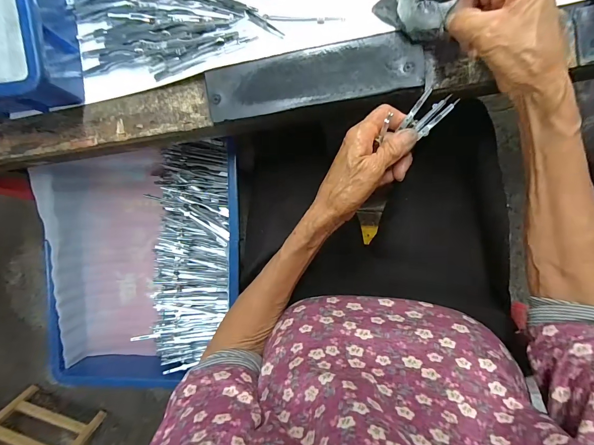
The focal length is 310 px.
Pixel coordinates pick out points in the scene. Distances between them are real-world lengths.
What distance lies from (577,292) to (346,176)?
220 millimetres

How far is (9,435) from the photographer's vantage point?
1.079 meters

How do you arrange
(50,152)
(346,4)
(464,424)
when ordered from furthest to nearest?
(50,152), (346,4), (464,424)

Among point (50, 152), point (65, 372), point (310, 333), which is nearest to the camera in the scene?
point (310, 333)

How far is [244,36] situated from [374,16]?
0.132 meters

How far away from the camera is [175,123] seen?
338mm

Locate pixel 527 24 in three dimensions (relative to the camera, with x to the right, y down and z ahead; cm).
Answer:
(16.3, -14.1, 22.8)

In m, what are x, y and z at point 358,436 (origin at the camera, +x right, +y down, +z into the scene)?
(0.037, 0.131, 0.190)

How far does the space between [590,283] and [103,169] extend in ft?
2.099

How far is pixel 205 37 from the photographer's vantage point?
323mm

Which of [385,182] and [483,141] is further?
[483,141]

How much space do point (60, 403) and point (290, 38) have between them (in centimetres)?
153.5

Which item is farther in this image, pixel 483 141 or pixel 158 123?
pixel 483 141

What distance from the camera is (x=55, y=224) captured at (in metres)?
0.481

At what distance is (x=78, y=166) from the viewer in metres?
0.494

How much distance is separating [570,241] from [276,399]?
28.0 cm

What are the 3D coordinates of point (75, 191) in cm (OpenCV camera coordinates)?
(-36.0, -5.0, 50.2)

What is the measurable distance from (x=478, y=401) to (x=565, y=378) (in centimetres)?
6.9

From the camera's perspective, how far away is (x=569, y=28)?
0.306 meters

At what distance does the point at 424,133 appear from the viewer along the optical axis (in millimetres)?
284

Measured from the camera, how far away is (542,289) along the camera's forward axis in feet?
0.967

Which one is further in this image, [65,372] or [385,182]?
[65,372]

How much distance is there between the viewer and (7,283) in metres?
1.197
